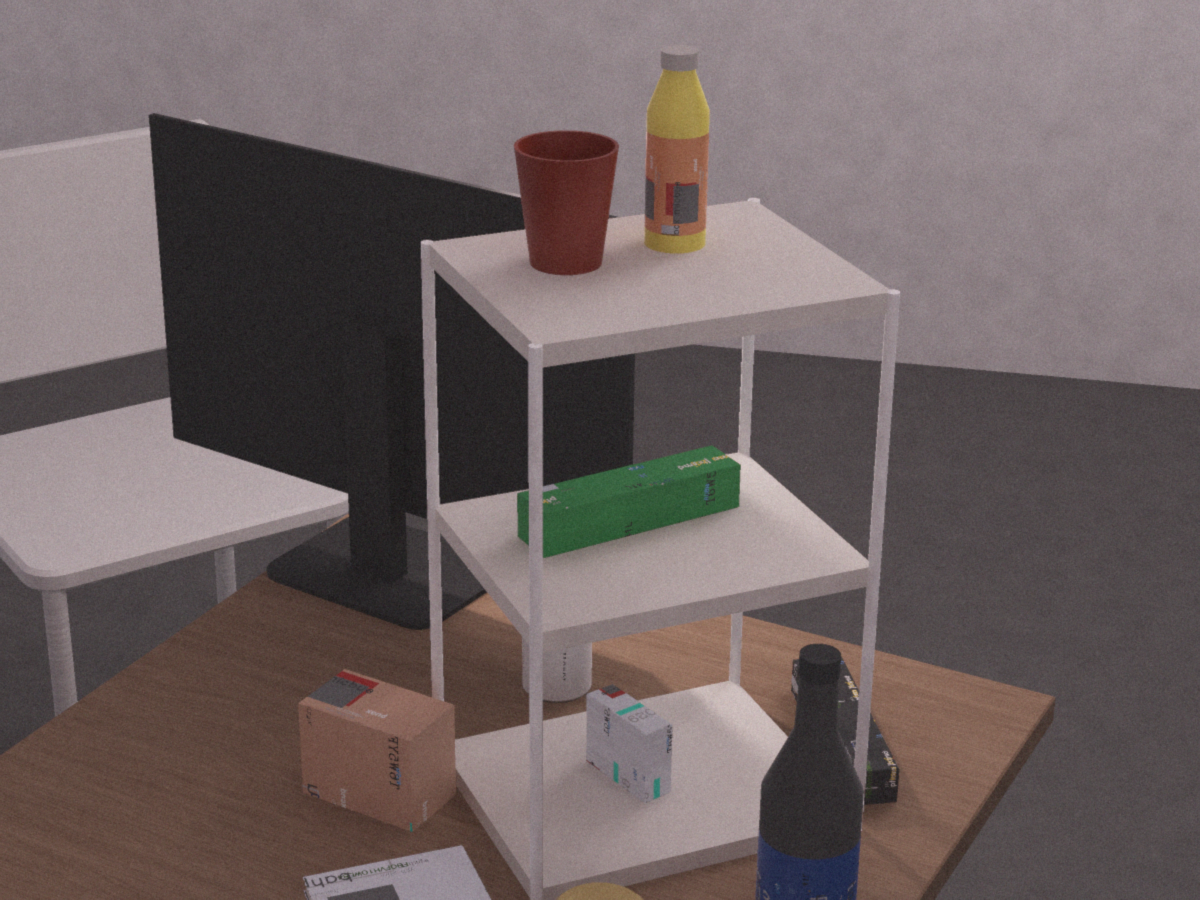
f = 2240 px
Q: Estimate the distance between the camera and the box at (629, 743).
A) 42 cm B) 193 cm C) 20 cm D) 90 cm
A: B
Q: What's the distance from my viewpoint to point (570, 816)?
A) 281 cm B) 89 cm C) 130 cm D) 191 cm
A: D
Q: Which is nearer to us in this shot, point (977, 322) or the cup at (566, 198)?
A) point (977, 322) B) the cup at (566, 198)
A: B
